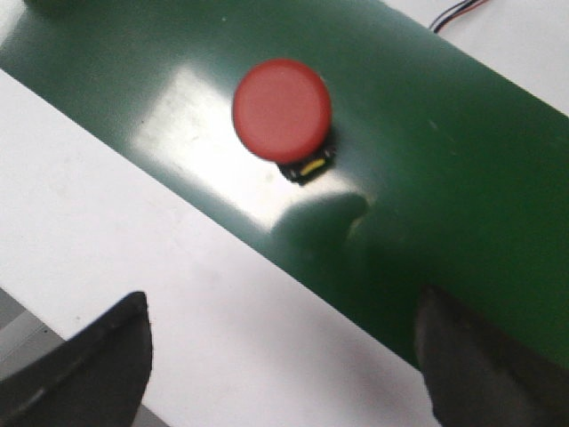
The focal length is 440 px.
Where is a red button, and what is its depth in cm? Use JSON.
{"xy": [281, 101], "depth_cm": 16.2}
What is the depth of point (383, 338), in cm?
23.0
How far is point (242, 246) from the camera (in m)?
0.309
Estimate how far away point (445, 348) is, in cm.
9.8
